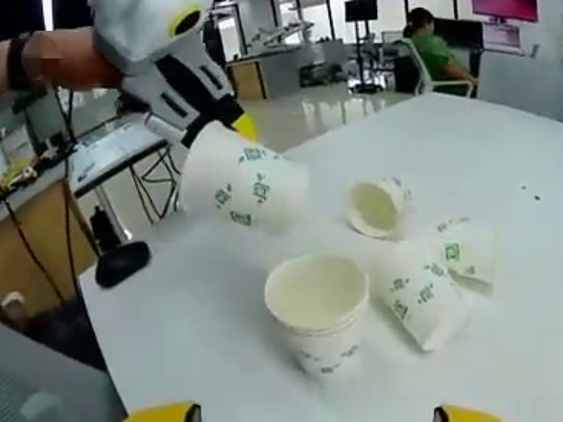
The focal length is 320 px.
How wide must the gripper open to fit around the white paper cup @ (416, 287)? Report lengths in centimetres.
Around 5.9 centimetres, I'd say.
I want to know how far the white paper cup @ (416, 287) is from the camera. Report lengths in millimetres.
261 millimetres from the camera.
